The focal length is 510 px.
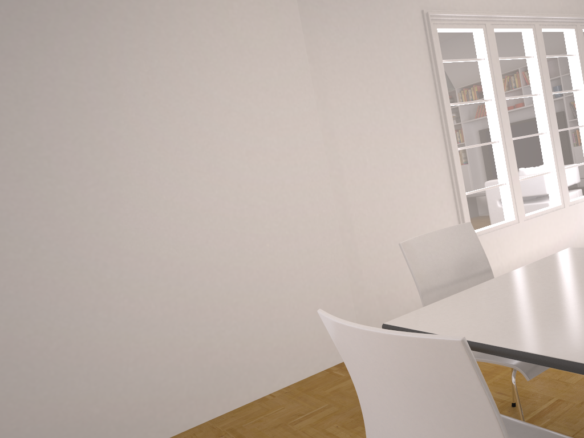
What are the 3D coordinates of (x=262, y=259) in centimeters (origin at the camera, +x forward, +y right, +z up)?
(320, -19, -32)

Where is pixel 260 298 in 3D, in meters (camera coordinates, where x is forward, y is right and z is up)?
(3.18, -0.20, -0.57)

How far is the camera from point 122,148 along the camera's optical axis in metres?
2.79

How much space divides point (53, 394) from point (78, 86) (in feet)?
5.23

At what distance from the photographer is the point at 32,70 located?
2.58 metres

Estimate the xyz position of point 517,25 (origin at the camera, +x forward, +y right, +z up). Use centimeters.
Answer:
(506, 226, 183)

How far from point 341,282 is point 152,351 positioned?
53.1 inches

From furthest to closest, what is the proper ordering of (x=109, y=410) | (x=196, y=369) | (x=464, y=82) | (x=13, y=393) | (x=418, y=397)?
(x=464, y=82)
(x=196, y=369)
(x=109, y=410)
(x=13, y=393)
(x=418, y=397)

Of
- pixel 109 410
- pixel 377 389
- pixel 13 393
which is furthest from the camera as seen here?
pixel 109 410

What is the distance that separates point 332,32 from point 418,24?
943 mm

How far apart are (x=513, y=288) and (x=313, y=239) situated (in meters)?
1.66

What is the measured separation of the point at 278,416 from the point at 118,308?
107 cm

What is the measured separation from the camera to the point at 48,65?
2.62 m

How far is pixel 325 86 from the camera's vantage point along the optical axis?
3.77 m

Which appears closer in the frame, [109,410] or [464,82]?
[109,410]

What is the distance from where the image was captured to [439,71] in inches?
174

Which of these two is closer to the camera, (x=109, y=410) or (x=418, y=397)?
(x=418, y=397)

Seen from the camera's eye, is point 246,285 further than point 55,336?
Yes

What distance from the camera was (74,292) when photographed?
2621mm

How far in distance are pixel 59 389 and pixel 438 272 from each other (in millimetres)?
1956

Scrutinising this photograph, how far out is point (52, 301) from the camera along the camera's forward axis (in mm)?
2565

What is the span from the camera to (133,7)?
2.87 metres

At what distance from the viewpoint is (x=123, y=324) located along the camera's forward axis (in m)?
2.74
